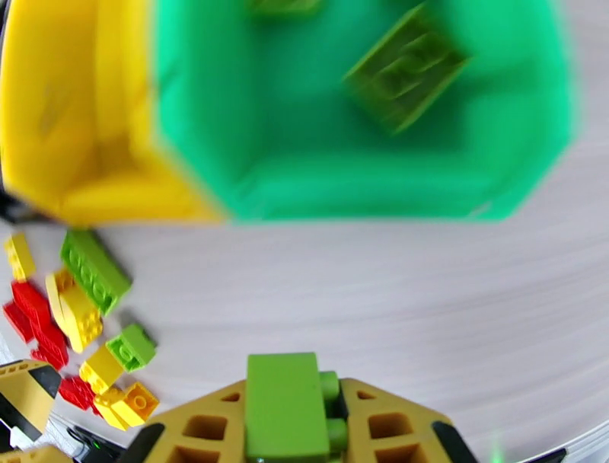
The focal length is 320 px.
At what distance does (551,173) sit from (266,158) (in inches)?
5.88

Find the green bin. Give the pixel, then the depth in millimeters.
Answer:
(366, 129), 141 millimeters

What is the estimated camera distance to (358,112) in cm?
13.9

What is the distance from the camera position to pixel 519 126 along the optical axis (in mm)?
80

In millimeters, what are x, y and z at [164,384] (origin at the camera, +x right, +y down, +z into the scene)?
(-126, 135, 246)

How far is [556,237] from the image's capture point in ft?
0.45

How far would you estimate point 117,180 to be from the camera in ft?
0.47

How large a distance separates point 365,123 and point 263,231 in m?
0.08

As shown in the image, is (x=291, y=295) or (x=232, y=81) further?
(x=291, y=295)

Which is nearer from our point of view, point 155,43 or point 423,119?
point 155,43

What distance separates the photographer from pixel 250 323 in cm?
19.7

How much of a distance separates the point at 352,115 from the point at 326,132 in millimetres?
14

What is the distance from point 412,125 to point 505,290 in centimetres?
10.6

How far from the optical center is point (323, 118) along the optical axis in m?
0.14

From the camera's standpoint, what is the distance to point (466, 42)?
0.358 feet

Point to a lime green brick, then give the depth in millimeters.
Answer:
(280, 399), 67 millimeters

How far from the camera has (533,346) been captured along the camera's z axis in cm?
16.0

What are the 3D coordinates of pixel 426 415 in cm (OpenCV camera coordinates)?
(3.0, 4.4, 6.4)
